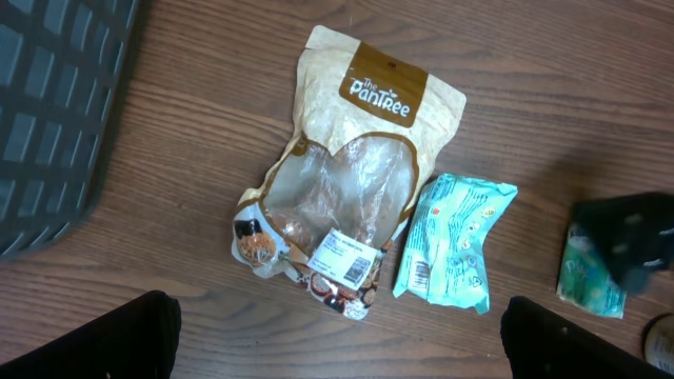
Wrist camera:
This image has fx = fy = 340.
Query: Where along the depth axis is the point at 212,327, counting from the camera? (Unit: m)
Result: Approx. 0.300 m
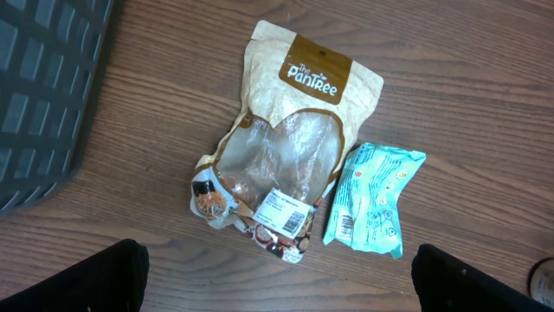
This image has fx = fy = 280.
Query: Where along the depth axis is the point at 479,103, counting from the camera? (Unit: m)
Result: Approx. 0.332 m
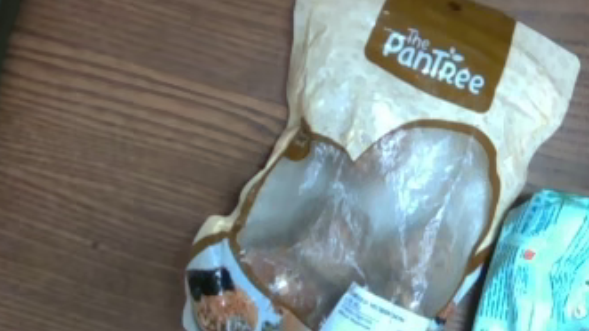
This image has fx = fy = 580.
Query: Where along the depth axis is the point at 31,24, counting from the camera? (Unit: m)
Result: Approx. 0.325 m
